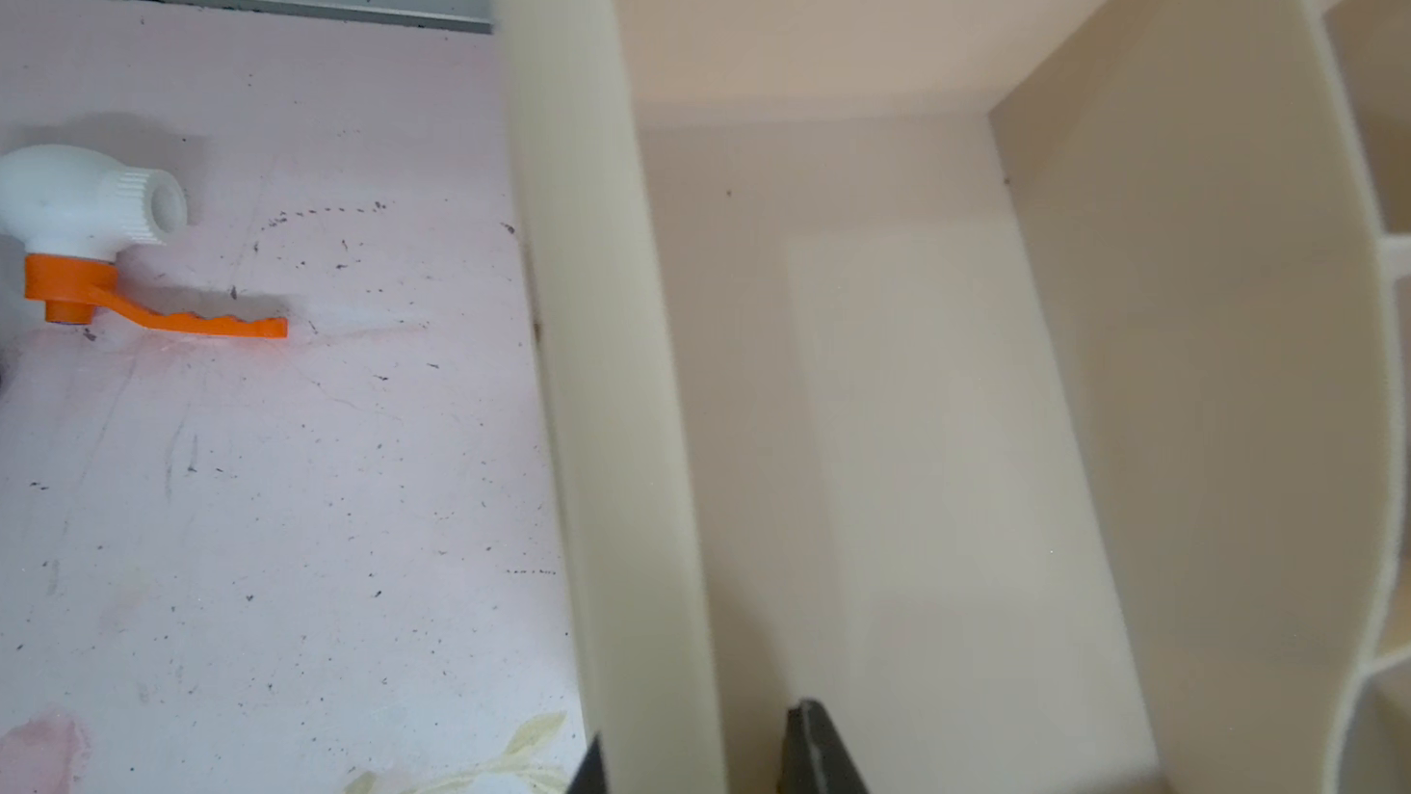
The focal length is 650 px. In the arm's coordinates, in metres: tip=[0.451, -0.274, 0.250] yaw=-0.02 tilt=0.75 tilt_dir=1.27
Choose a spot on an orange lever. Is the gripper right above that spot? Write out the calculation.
Orange lever: pixel (74, 282)
Spot straight below the gripper: (595, 610)
Error right in the picture ≈ -0.217 m
Error up in the picture ≈ 0.126 m
Picture right, in the arm's axes = (cos(yaw), sin(yaw)) = (cos(-0.02), sin(-0.02)) = (1.000, -0.020)
Picture up, in the arm's axes = (-sin(yaw), cos(yaw)) = (0.020, 1.000)
Move = error right × picture right + error up × picture up = -0.217 × (1.000, -0.020) + 0.126 × (0.020, 1.000) = (-0.214, 0.130) m
Target = tip + move = (0.451, -0.274) + (-0.214, 0.130) = (0.237, -0.144) m
Distance to move = √((-0.214)² + 0.130²) = 0.250 m
Lined up (within 0.02 m)? 0.250 ≥ 0.02, so no
